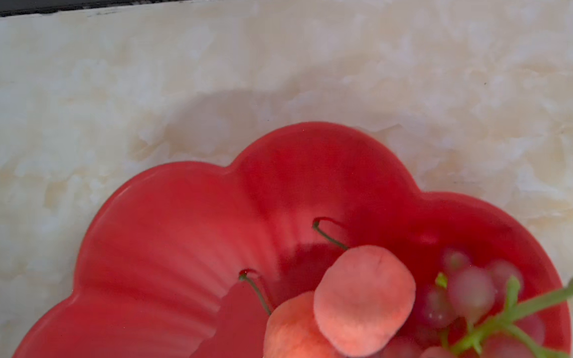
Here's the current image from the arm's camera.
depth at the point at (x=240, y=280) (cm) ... 19.4
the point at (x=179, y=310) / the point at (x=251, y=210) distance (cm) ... 7.1
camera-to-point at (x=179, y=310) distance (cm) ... 19.3
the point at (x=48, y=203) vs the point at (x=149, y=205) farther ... point at (x=48, y=203)
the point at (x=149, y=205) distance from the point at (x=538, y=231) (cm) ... 20.2
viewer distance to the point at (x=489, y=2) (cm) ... 19.2
